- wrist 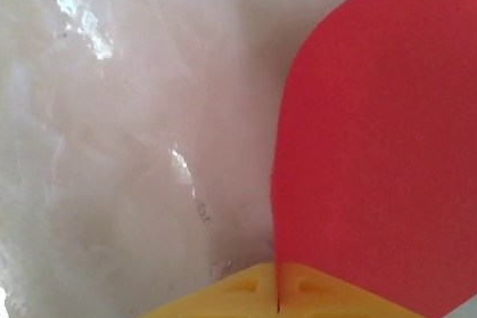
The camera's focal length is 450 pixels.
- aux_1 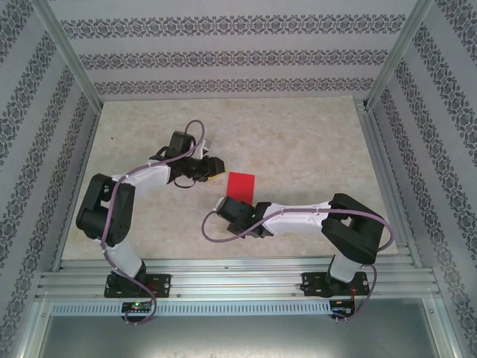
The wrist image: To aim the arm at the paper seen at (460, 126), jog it 52 mm to the right and 14 mm up.
